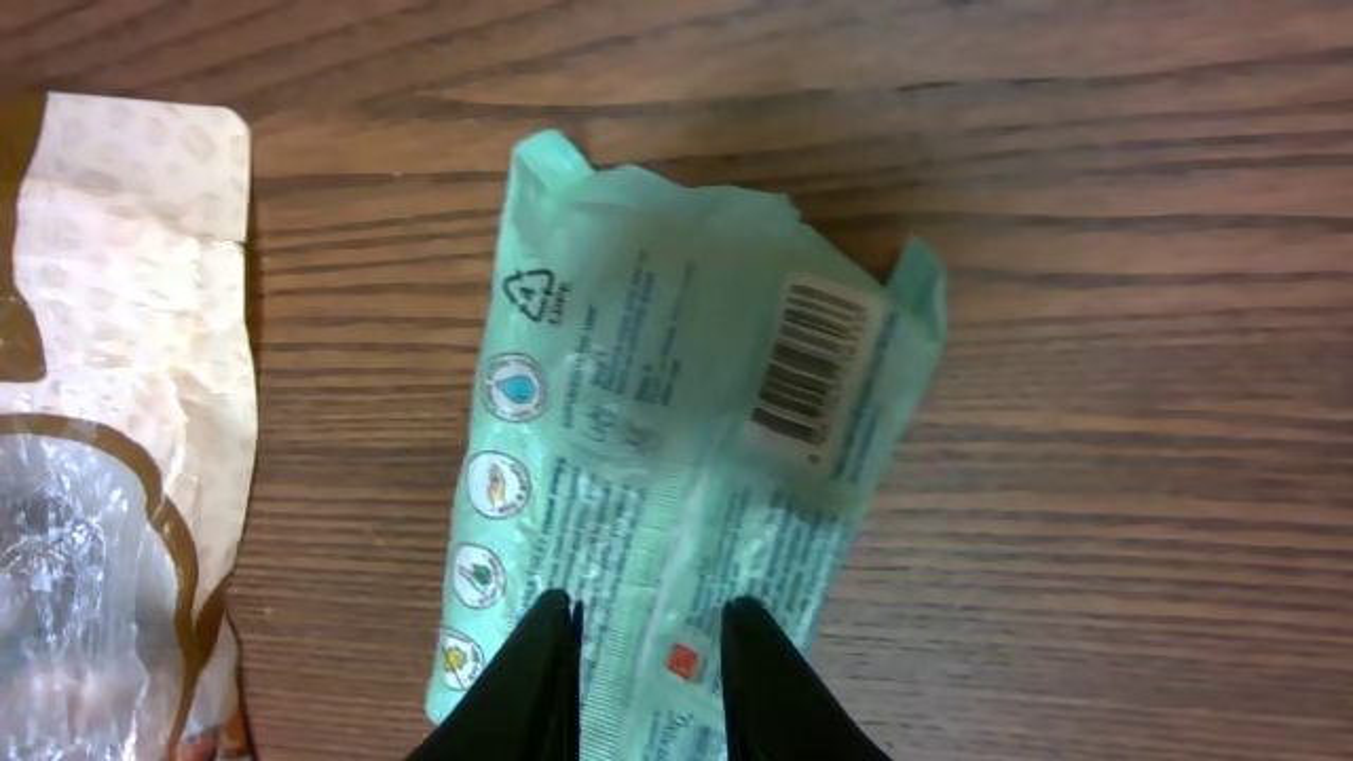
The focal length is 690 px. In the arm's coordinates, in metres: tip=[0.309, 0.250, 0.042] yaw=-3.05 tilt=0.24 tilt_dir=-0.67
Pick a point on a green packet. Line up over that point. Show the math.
Green packet: at (677, 402)
Where the gripper would land: (683, 580)
Gap right in the image ≈ -0.001 m
Gap up in the image ≈ 0.029 m
Image right, in the arm's axes = (cos(yaw), sin(yaw)) = (cos(-3.05), sin(-3.05)) = (-0.996, -0.091)
Image up, in the arm's axes = (-sin(yaw), cos(yaw)) = (0.091, -0.996)
Move = gap right × image right + gap up × image up = -0.001 × (-0.996, -0.091) + 0.029 × (0.091, -0.996) = (0.004, -0.029) m
Goal = tip + move = (0.309, 0.250) + (0.004, -0.029) = (0.313, 0.221) m
Length of the move = √(0.004² + (-0.029)²) = 0.029 m
Lined up before moving (within 0.02 m)? 0.029 ≥ 0.02, so no
